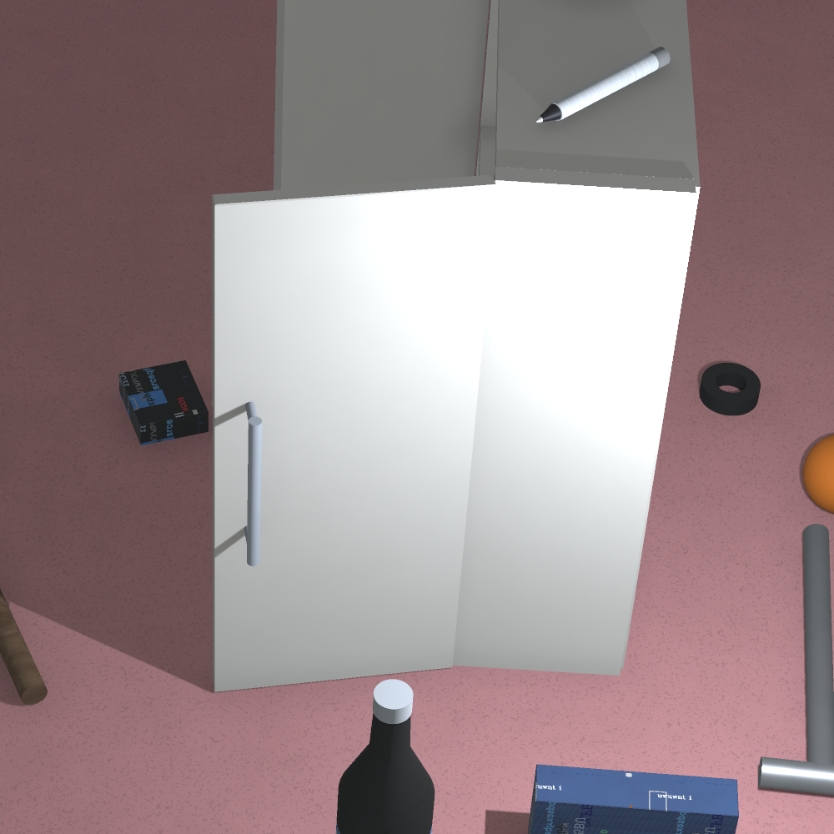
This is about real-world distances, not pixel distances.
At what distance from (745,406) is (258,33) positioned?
832 millimetres

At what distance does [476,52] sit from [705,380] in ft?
1.446

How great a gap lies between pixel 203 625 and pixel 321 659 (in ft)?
0.433

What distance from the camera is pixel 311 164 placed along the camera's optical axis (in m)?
2.434

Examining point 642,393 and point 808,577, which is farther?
point 808,577

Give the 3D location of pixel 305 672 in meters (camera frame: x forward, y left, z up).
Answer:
(2.343, 0.101, -0.231)

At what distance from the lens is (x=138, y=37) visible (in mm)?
3091

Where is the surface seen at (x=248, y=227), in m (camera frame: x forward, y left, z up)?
(1.982, 0.129, 0.145)

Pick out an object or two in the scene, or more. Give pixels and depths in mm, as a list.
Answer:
- bottle [387,774]: 1988 mm
- box [163,402]: 2580 mm

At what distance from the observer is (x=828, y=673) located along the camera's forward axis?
2367 mm

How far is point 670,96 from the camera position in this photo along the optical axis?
2097mm

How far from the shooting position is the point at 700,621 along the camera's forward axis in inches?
96.00

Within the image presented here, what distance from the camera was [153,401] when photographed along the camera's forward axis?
2.580 meters

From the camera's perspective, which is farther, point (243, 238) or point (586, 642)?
point (586, 642)

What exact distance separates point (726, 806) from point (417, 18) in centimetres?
77.2

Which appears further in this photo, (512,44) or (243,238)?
(512,44)

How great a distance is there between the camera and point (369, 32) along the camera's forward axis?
236.8cm

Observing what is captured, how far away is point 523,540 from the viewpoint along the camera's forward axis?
2269 mm
